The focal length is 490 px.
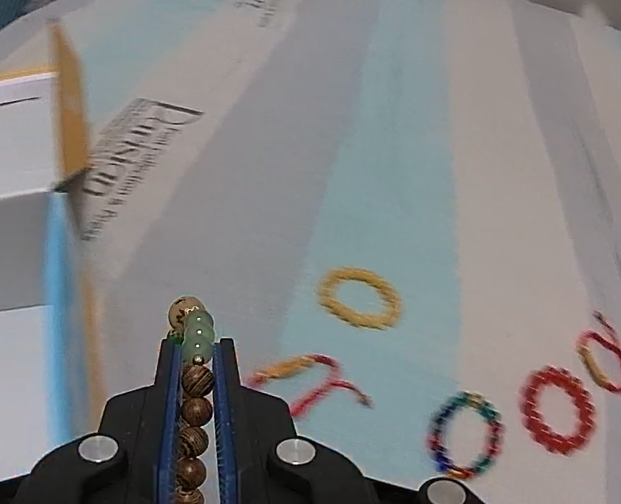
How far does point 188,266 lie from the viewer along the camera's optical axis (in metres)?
0.415

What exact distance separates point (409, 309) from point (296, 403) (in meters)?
0.133

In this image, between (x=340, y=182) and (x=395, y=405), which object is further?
(x=340, y=182)

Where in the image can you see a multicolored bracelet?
(465, 434)

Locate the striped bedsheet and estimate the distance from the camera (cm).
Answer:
[465, 165], 57.6 cm

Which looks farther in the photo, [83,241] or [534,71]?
[534,71]

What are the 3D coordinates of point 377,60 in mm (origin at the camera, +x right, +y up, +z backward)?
(119, 305, -742)

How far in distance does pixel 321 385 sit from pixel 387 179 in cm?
26.6

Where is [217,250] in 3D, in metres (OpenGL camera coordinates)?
(-0.083, 0.001, -0.433)

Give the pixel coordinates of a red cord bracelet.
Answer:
(304, 382)

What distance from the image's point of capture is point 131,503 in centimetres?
6.3

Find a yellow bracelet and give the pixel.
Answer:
(361, 296)

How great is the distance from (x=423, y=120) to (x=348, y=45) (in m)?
0.231

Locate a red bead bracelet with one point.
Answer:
(558,403)

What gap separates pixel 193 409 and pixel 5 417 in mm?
278

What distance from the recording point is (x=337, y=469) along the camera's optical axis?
0.240ft

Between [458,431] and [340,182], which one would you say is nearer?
[458,431]

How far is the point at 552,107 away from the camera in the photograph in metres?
0.710

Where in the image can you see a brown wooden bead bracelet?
(193, 417)

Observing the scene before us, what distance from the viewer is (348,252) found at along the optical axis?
45.0 cm

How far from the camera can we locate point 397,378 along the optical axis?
1.196 ft

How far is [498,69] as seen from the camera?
2.519ft

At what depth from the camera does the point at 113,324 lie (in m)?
0.362
